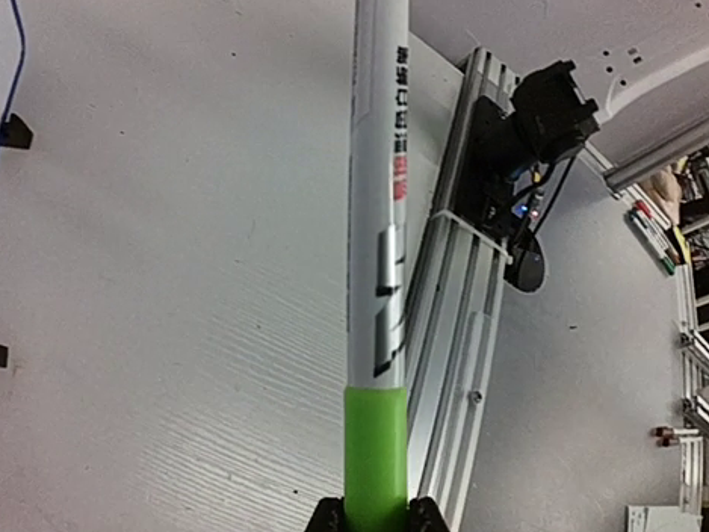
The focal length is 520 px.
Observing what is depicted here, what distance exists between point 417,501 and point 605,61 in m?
0.471

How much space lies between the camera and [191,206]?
0.374 m

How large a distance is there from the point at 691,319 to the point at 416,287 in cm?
61.2

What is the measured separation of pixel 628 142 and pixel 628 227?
0.136 m

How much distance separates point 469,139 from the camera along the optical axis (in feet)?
1.858

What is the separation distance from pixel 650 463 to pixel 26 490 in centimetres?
67.4

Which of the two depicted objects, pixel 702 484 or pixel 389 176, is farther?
pixel 702 484

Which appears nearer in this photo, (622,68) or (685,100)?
(622,68)

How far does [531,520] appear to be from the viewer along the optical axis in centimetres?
42.7

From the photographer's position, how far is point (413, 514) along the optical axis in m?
0.084

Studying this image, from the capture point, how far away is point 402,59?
0.298ft

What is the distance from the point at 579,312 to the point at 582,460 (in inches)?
7.10

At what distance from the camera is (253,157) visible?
1.378ft

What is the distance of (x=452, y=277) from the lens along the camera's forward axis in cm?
48.0

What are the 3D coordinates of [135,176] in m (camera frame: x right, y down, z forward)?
(-0.164, -0.066, 0.358)

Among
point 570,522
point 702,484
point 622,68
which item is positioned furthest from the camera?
point 702,484

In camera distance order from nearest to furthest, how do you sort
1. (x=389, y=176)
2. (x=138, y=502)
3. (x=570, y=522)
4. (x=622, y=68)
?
(x=389, y=176)
(x=138, y=502)
(x=622, y=68)
(x=570, y=522)

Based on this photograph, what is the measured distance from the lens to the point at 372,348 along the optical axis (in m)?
0.084

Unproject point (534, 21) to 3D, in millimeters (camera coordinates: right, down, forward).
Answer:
(234, -321, 596)

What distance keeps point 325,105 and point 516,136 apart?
0.654 ft

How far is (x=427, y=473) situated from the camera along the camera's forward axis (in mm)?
385

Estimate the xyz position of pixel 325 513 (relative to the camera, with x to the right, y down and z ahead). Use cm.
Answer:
(-0.5, 4.4, 8.5)

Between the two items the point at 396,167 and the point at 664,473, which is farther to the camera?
the point at 664,473
